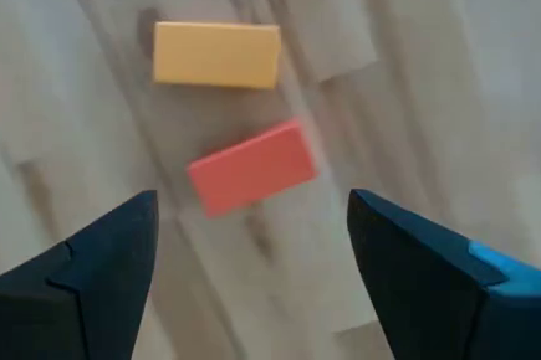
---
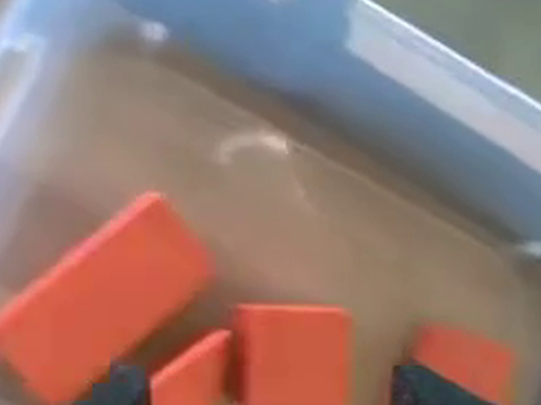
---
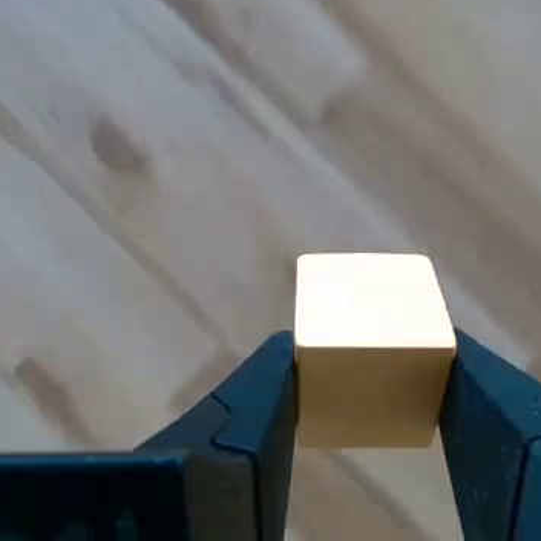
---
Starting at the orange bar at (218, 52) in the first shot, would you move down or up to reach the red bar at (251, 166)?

down

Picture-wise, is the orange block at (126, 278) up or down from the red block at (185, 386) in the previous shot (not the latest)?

up

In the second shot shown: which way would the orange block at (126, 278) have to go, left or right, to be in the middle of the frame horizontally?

right

